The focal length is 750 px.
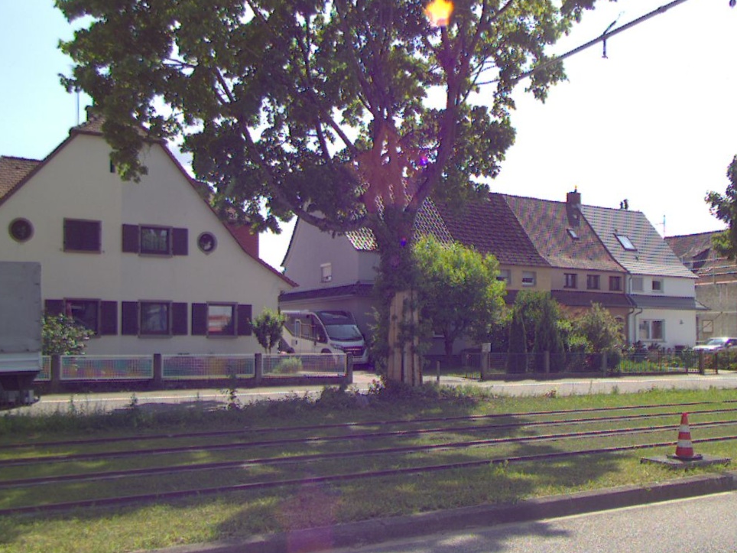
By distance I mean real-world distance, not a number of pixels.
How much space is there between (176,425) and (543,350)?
813 inches

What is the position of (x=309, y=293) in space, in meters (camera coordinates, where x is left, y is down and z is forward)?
(3.21, 0.90, 40.89)

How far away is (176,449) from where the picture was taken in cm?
1001

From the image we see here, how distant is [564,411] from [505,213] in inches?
1281

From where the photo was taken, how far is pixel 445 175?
19.2m

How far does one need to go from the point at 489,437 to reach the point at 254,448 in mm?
3467

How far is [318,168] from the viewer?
1639cm

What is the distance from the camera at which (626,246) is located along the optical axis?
49737mm

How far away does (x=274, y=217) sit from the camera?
23278 millimetres

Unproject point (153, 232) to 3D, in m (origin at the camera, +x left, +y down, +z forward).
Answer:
(8.26, -1.62, 29.26)

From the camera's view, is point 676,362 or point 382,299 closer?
point 382,299

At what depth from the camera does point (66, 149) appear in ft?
89.8

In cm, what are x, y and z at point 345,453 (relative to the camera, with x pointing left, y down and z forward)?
(29, 218, 957)

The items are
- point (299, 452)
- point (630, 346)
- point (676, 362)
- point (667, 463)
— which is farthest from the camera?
point (630, 346)

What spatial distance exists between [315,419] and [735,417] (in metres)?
7.79

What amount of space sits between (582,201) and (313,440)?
44.4 metres

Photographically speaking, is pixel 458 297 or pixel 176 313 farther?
pixel 458 297

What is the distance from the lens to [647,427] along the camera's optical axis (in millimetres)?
12108

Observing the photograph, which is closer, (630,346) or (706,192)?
(706,192)

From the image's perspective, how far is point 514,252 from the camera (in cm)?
4349

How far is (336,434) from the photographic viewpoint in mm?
11240

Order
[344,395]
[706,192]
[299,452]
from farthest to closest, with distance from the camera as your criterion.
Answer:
1. [706,192]
2. [344,395]
3. [299,452]

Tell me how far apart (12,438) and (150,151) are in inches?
769
